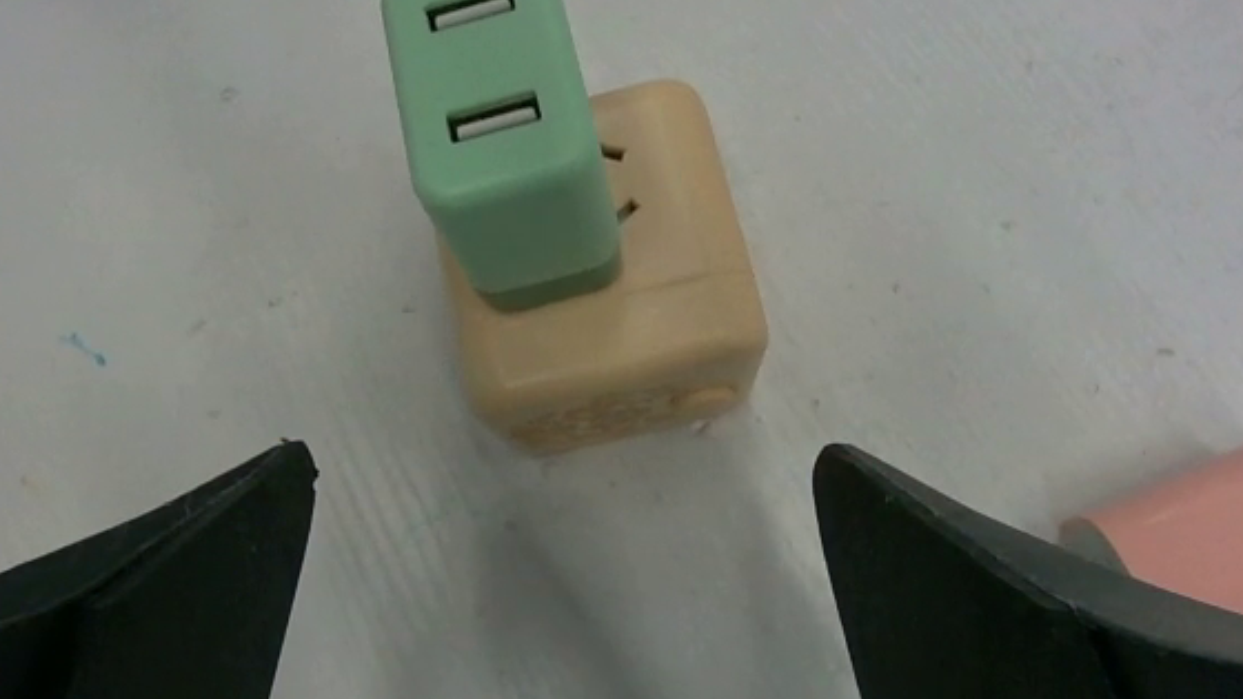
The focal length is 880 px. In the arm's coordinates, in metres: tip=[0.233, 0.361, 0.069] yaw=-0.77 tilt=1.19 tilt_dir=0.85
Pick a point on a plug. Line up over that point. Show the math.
Plug: at (496, 114)
Spot straight below the gripper: (594, 512)
Gap right in the image ≈ -0.003 m
Gap up in the image ≈ 0.040 m
Image right, in the arm's axes = (cos(yaw), sin(yaw)) = (cos(-0.77), sin(-0.77)) = (0.718, -0.696)
Image up, in the arm's axes = (-sin(yaw), cos(yaw)) = (0.696, 0.718)
Move = gap right × image right + gap up × image up = -0.003 × (0.718, -0.696) + 0.040 × (0.696, 0.718) = (0.026, 0.031) m
Target = tip + move = (0.233, 0.361) + (0.026, 0.031) = (0.259, 0.392) m
Distance to move = √(0.026² + 0.031²) = 0.040 m
Already lined up (within 0.02 m)? 0.040 ≥ 0.02, so no
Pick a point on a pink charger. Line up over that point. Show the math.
Pink charger: at (1186, 535)
Spot straight below the gripper: (594, 512)
Gap right in the image ≈ 0.114 m
Gap up in the image ≈ -0.010 m
Image right, in the arm's axes = (cos(yaw), sin(yaw)) = (cos(-0.77), sin(-0.77)) = (0.718, -0.696)
Image up, in the arm's axes = (-sin(yaw), cos(yaw)) = (0.696, 0.718)
Move = gap right × image right + gap up × image up = 0.114 × (0.718, -0.696) + (-0.010) × (0.696, 0.718) = (0.075, -0.087) m
Target = tip + move = (0.233, 0.361) + (0.075, -0.087) = (0.308, 0.274) m
Distance to move = √(0.075² + (-0.087)²) = 0.115 m
Already lined up (within 0.02 m)? 0.115 ≥ 0.02, so no
